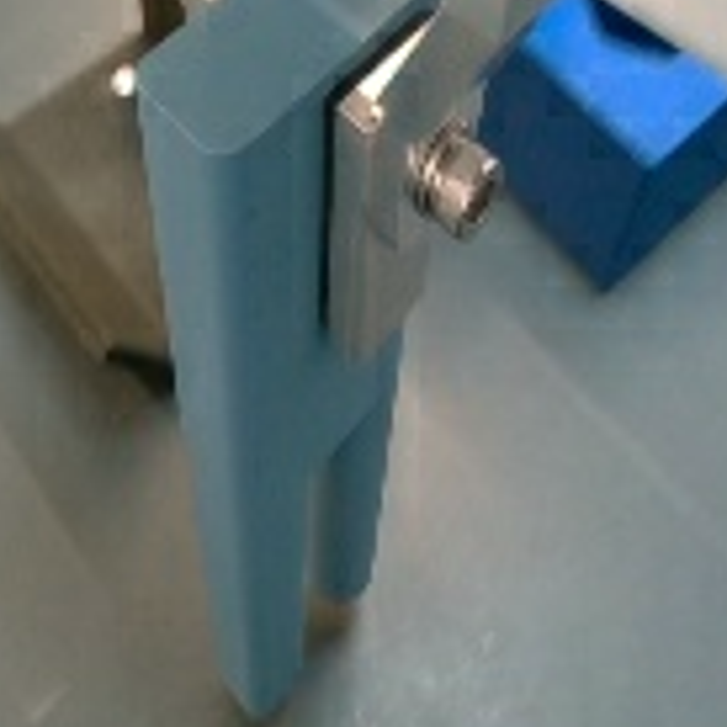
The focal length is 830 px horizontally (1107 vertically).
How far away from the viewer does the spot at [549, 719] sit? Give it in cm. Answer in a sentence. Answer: The camera sees the spot at [549, 719] at a depth of 24.6 centimeters.
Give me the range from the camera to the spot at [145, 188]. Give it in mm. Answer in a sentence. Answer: The spot at [145, 188] appears at a camera distance of 315 millimeters.
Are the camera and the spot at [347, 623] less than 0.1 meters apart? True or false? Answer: false
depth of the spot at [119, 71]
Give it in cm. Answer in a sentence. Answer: The range from the camera to the spot at [119, 71] is 34.3 centimeters.
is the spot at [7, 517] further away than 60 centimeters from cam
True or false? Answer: false
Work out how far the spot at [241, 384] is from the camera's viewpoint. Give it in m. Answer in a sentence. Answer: From where the picture was taken, the spot at [241, 384] is about 0.137 meters away.
